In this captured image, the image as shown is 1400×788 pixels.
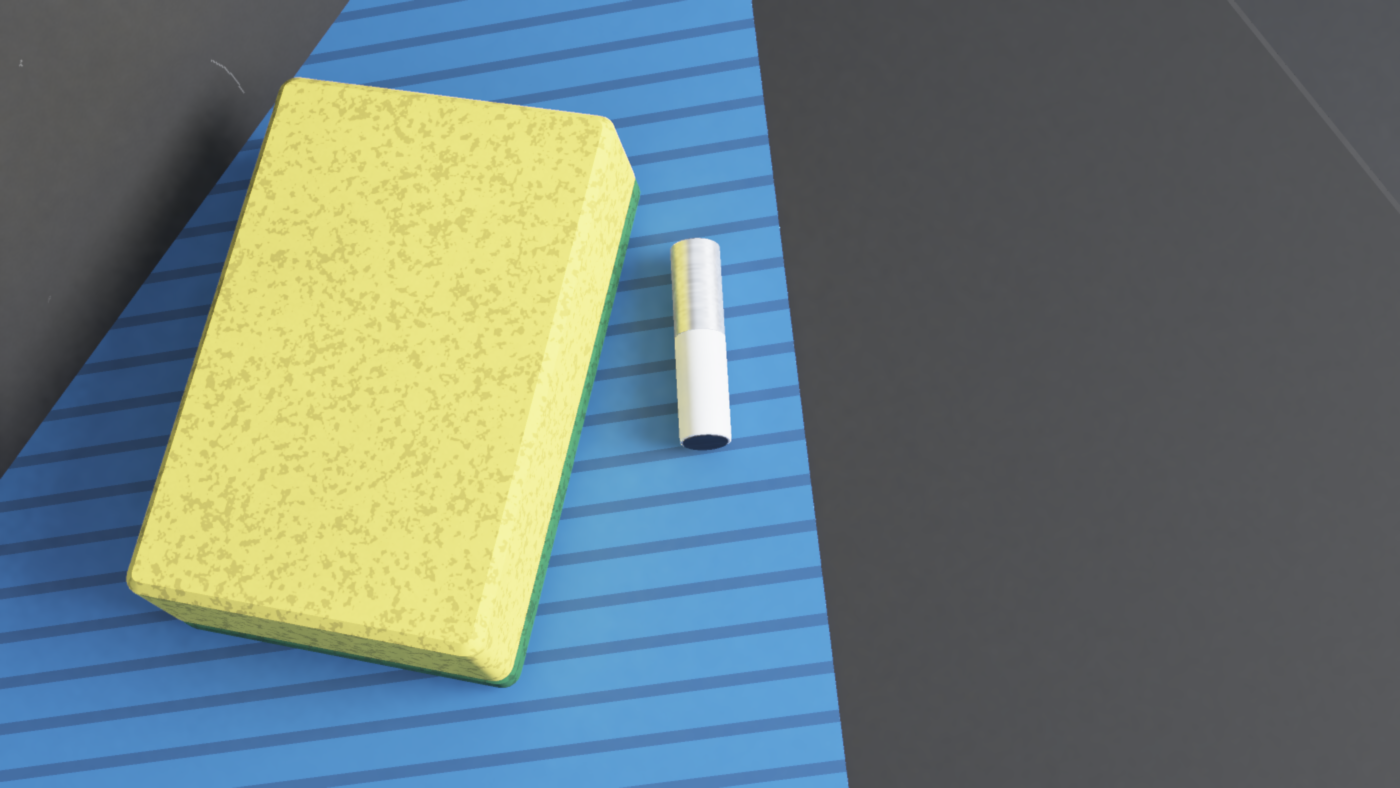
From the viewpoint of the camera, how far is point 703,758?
39.8cm

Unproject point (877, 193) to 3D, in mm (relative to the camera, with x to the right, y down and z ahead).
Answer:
(38, -43, 434)

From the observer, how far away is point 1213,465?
0.402 metres

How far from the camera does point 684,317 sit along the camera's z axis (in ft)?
1.377

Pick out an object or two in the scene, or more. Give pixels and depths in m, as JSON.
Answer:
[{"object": "battery", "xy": [700, 344], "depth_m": 0.416}]

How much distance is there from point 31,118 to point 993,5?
204 mm

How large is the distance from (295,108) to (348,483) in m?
0.085

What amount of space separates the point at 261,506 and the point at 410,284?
53 millimetres

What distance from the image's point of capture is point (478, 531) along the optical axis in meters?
0.387

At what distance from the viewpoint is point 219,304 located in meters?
0.412

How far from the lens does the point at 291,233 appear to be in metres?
0.415

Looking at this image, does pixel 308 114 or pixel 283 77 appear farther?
pixel 283 77

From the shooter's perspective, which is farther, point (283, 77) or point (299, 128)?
point (283, 77)

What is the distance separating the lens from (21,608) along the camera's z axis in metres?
0.432

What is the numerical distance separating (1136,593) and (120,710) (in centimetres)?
20.9

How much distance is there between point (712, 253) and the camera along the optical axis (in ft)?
1.395

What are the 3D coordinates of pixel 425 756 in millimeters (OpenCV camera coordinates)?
(-55, 73, 407)
